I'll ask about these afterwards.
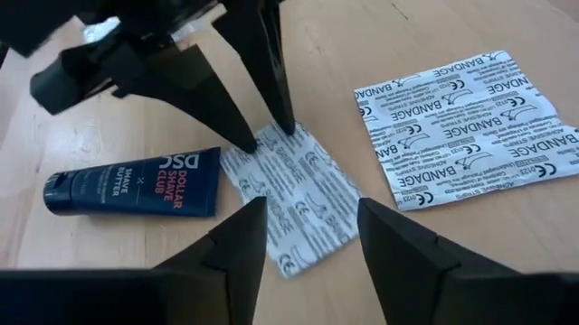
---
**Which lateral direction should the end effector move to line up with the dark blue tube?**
left

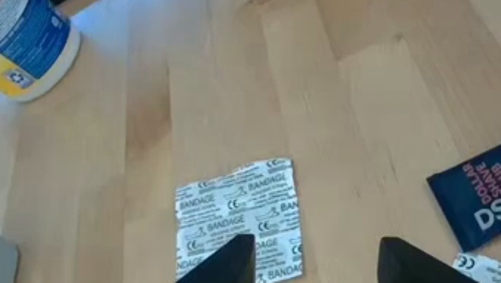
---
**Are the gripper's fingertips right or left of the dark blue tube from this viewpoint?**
left

